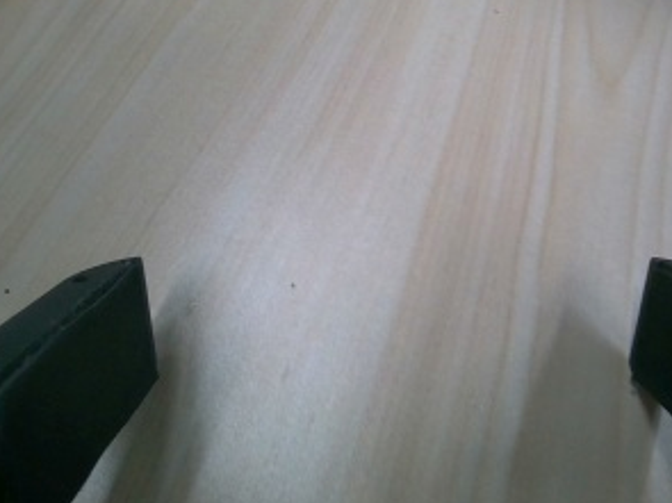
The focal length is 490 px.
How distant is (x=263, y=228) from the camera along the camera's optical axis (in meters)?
0.11

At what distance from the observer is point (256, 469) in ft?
0.29

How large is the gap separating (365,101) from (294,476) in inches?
3.48

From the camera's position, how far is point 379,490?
3.39 inches

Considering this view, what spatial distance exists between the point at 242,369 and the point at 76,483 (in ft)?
0.12

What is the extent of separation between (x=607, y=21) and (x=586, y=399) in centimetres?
11.0

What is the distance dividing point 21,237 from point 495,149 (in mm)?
111

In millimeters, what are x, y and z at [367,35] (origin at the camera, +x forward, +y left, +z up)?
(136, -9, 60)

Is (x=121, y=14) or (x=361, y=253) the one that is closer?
(x=361, y=253)

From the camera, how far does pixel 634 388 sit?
0.09 meters

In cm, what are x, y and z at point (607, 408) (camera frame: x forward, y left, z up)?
(9.2, -5.1, -2.9)

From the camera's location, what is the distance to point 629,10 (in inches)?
5.57

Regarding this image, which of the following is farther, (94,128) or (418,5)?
(418,5)

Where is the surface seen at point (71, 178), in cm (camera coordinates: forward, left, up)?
(11.5, 6.2, 1.7)

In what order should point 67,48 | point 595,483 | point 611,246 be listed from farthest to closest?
point 67,48, point 611,246, point 595,483

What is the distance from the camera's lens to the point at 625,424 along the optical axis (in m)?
0.09

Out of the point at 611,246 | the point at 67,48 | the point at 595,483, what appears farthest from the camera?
the point at 67,48

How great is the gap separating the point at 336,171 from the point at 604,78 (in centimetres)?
7.8

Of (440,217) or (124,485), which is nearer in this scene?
(124,485)

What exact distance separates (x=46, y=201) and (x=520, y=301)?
0.351 ft

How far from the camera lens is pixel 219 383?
0.310 ft

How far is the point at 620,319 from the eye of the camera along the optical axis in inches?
3.93

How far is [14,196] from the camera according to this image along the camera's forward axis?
0.11 metres
